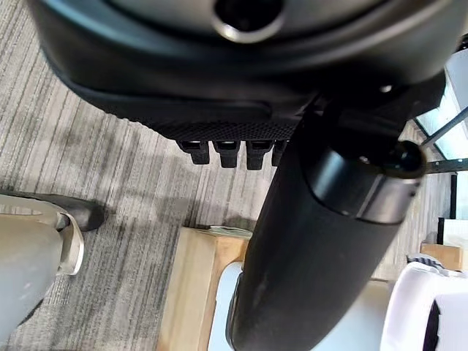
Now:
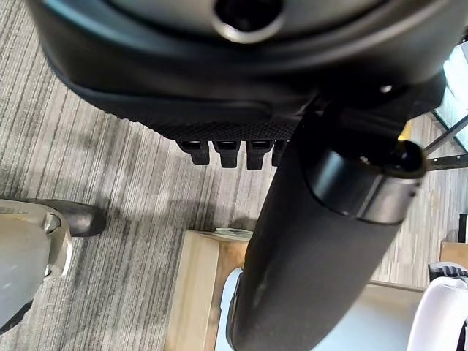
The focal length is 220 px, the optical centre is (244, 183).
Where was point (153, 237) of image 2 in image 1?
[149, 233]
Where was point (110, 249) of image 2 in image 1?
[107, 245]
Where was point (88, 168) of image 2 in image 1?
[87, 164]
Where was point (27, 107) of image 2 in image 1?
[28, 102]
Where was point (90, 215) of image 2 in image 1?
[88, 210]
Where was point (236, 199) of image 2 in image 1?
[230, 199]
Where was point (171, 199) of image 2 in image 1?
[167, 196]
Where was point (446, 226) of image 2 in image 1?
[426, 228]
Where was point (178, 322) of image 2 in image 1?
[172, 316]
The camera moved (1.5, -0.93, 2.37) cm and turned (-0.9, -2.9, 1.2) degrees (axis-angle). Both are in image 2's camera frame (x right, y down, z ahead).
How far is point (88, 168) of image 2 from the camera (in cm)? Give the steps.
Same point in image 1: (87, 164)
Lens distortion: small
With the camera's turn undone = (87, 164) rotated by (0.9, 2.9, -1.2) degrees = (103, 164)
Parallax in x = 103 - 88 = 15 px
Pixels from centre = 103 - 244 = -141 px
Depth = (focal length * move right - pixels from centre * move ahead) / parallax = (220 * 1.5 - (-141) * 2.37) / 15 = (330 - (-334.17)) / 15 = 664.17 / 15 = 44.3 cm
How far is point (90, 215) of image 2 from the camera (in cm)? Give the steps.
Same point in image 1: (88, 210)
Lens distortion: small
With the camera's turn undone = (88, 210) rotated by (0.9, 2.9, -1.2) degrees = (105, 209)
Parallax in x = 105 - 90 = 15 px
Pixels from centre = 105 - 244 = -139 px
Depth = (focal length * move right - pixels from centre * move ahead) / parallax = (220 * 1.5 - (-139) * 2.37) / 15 = (330 - (-329.43)) / 15 = 659.43 / 15 = 44.0 cm
